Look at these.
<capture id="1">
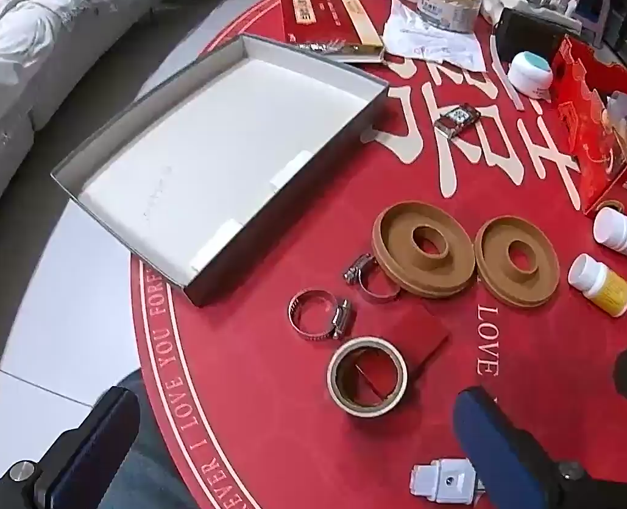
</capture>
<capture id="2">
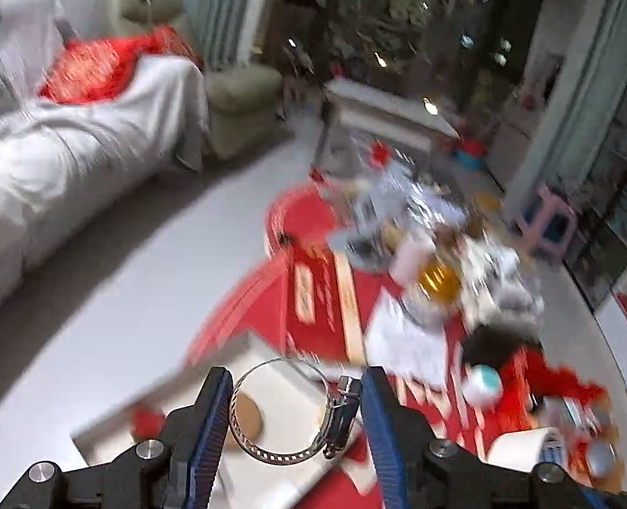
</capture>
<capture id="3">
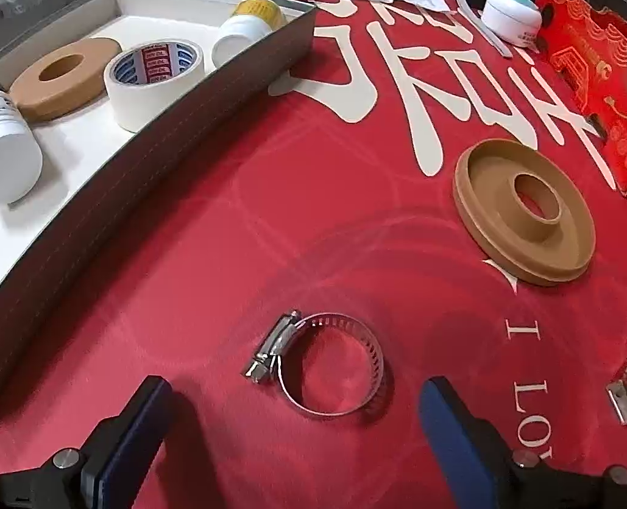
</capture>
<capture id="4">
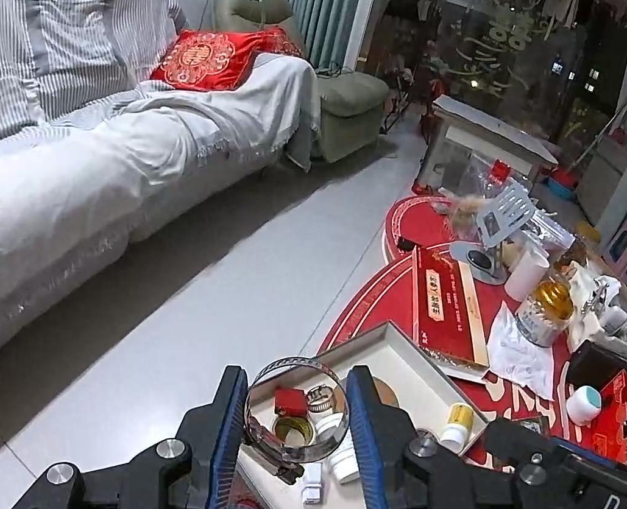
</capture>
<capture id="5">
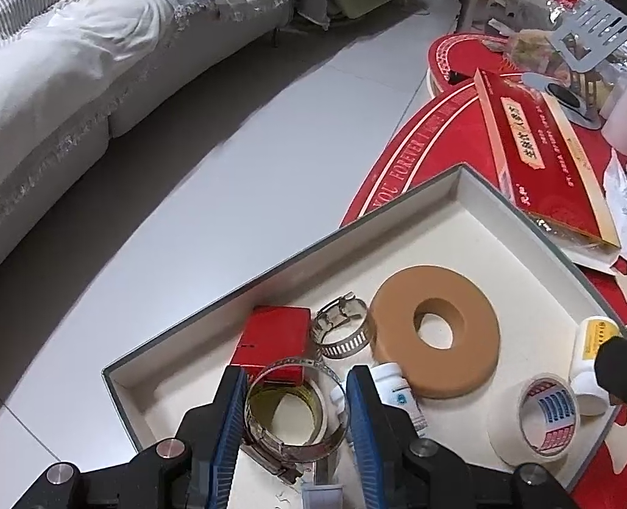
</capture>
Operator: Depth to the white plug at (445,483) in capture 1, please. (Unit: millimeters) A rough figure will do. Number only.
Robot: 194
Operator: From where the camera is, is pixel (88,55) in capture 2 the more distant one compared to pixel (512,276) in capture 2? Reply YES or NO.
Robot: YES.
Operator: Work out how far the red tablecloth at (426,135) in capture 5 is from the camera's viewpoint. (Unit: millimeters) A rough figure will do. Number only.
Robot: 350
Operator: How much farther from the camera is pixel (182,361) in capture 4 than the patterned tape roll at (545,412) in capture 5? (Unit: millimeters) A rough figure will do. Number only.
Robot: 714
